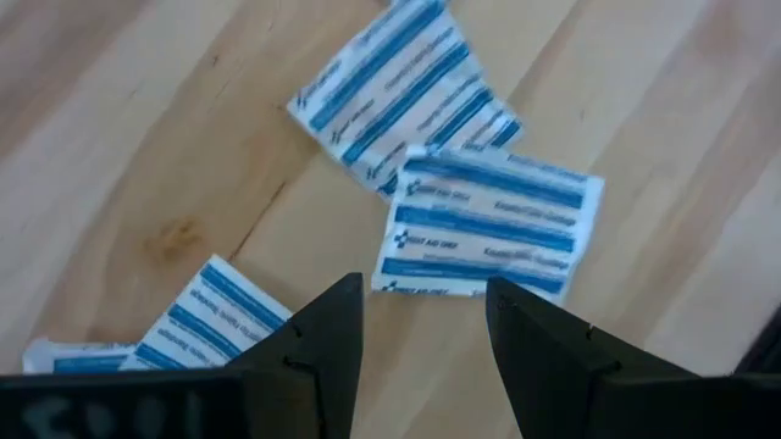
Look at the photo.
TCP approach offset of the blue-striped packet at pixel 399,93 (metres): 0.04
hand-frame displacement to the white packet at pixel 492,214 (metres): right by 0.03, then up by 0.01, then forward by 0.04
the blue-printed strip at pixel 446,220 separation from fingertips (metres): 0.04
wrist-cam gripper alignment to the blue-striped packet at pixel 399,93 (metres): left by 0.01, then up by 0.05
